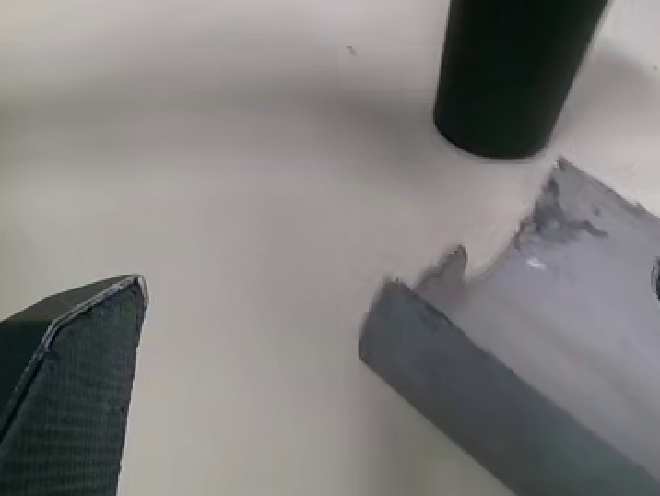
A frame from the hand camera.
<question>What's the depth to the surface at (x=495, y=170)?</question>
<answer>33.3 centimetres</answer>
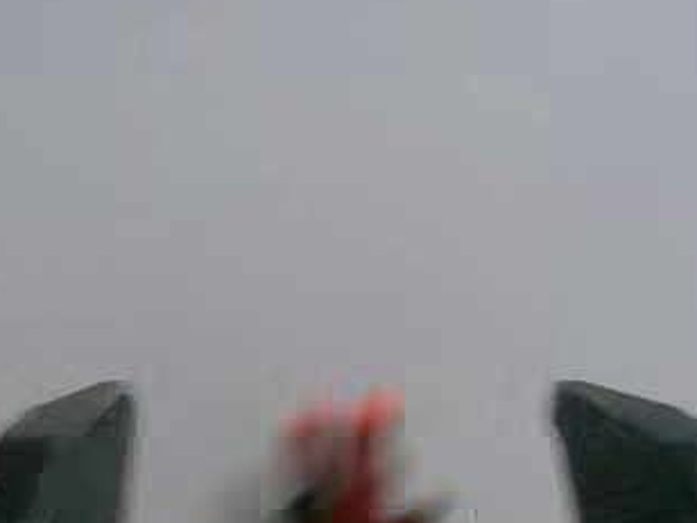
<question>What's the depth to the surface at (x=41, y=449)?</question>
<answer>7.5 centimetres</answer>
